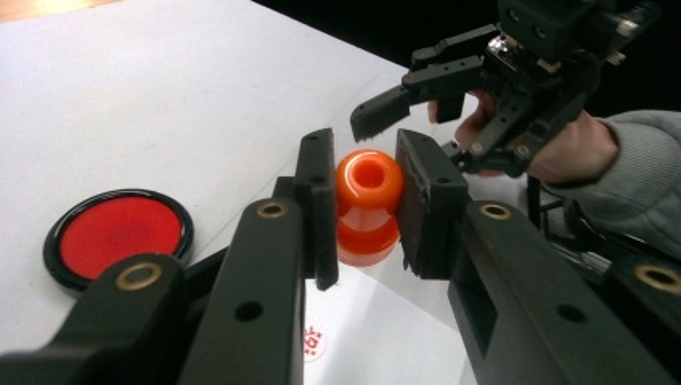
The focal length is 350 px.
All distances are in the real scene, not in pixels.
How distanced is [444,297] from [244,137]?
0.194m

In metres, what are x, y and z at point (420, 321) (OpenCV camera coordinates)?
(0.047, 0.077, 0.207)

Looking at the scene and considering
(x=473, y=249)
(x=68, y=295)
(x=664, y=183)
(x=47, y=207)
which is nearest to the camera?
(x=473, y=249)

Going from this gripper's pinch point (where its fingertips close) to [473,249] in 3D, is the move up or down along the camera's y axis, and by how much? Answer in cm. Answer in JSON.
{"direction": "down", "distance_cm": 1.6}

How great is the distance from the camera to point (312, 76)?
1.279ft

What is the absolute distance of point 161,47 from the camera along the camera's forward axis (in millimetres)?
351

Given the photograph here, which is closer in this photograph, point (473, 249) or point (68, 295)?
point (473, 249)

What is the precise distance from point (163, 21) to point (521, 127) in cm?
39.2

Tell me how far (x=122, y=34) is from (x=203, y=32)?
82 mm

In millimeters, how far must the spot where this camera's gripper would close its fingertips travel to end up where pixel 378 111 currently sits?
112

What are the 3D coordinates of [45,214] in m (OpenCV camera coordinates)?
(-0.166, 0.012, 0.194)

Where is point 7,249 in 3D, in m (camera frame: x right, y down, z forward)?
(-0.169, 0.029, 0.176)

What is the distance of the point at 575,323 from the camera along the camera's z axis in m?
0.052

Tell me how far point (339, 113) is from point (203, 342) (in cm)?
32.0

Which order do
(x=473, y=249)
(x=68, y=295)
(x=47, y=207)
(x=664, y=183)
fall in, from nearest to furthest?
1. (x=473, y=249)
2. (x=68, y=295)
3. (x=47, y=207)
4. (x=664, y=183)

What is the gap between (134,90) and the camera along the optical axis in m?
0.291

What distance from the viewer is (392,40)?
0.579 m

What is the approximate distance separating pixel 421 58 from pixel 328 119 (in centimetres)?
13.1

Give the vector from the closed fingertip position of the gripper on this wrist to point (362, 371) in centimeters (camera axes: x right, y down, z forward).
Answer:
(0.6, 9.6, 7.0)

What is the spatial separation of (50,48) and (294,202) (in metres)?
0.351

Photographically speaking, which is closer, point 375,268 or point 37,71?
point 375,268

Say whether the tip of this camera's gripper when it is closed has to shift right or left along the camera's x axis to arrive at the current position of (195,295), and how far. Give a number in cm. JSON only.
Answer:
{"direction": "left", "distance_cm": 3.4}

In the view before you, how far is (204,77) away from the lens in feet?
1.088

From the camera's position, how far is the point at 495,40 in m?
0.211

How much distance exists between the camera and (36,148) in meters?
0.223

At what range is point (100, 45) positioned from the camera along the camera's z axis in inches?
12.73

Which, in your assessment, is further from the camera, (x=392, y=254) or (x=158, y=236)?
(x=392, y=254)
